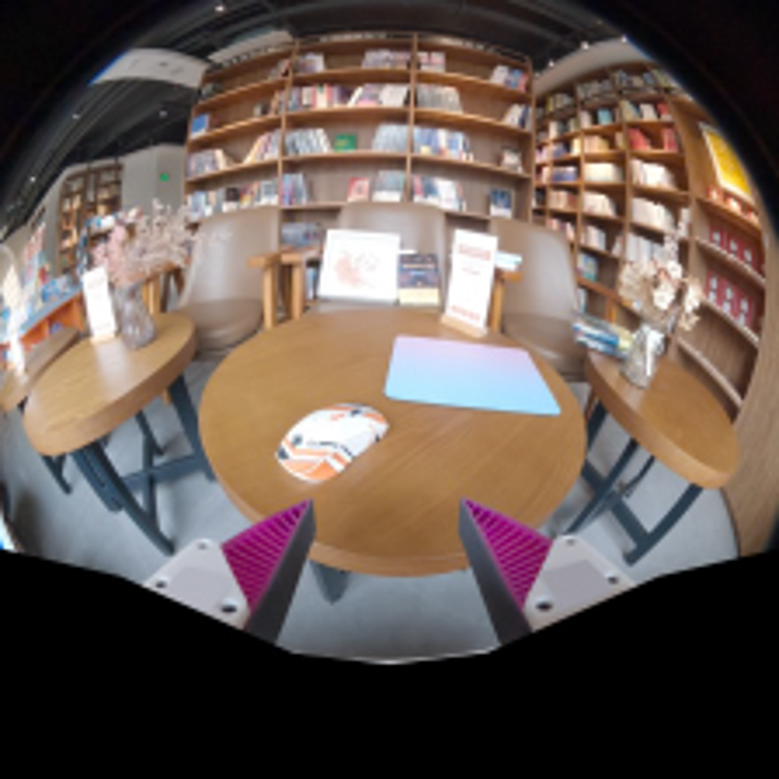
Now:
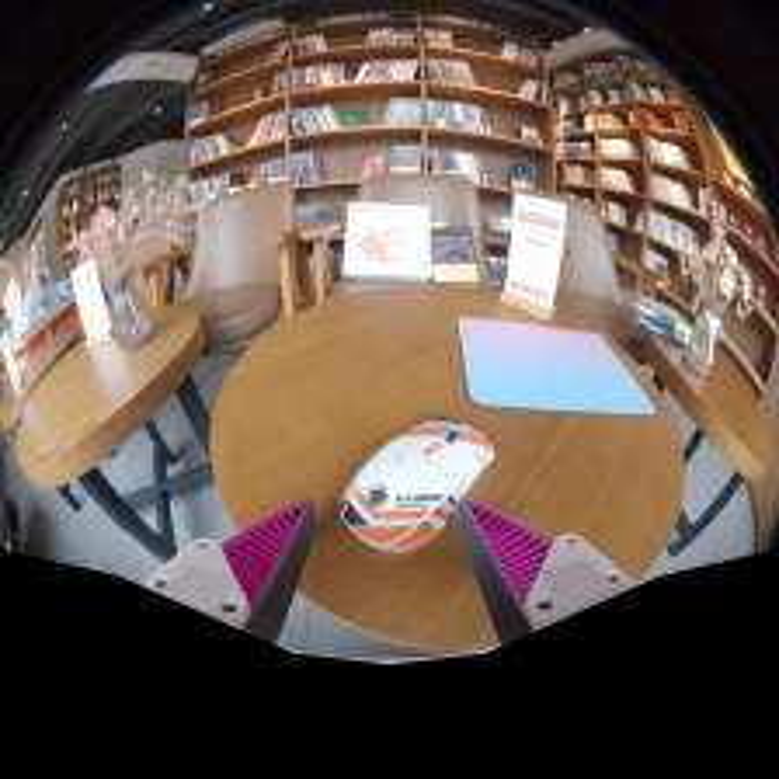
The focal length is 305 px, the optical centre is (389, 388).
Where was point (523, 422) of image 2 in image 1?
[422, 412]
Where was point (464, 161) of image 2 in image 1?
[444, 188]
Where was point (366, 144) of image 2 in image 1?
[354, 167]
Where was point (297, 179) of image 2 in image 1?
[287, 199]
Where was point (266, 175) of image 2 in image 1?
[258, 193]
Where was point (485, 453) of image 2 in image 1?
[377, 426]
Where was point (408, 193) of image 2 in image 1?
[382, 221]
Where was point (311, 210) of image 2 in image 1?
[297, 231]
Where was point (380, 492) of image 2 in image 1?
[299, 440]
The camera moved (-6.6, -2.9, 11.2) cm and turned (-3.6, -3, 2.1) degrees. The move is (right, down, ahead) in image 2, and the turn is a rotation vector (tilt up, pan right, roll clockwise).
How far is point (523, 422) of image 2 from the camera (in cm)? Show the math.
Same point in image 1: (422, 412)
Lens distortion: too large to triangulate
Estimated depth ≈ 27.4 cm
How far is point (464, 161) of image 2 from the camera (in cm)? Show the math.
Same point in image 1: (444, 188)
Lens distortion: too large to triangulate
Estimated depth ≈ 142.9 cm
